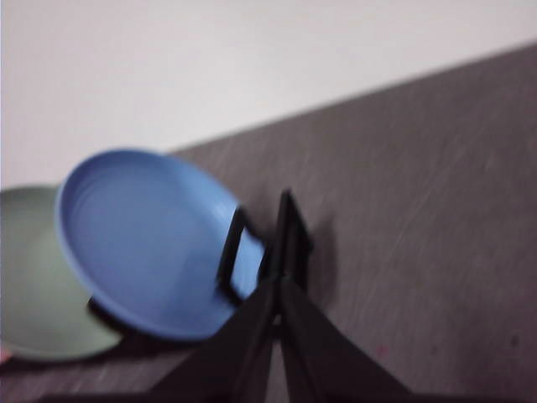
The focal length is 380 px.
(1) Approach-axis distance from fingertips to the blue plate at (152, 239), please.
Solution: 212 millimeters from the fingertips.
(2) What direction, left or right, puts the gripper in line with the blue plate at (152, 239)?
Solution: Left, judging by the image.
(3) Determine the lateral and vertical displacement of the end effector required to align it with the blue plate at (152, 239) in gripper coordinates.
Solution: You'd move 115 millimeters left and 90 millimeters down.
